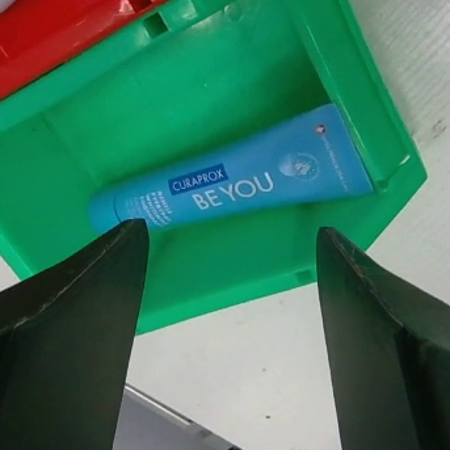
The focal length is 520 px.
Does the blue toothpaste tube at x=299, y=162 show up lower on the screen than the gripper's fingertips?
no
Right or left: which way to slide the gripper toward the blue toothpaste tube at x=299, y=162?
right
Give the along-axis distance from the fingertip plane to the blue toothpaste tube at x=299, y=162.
6.3 centimetres
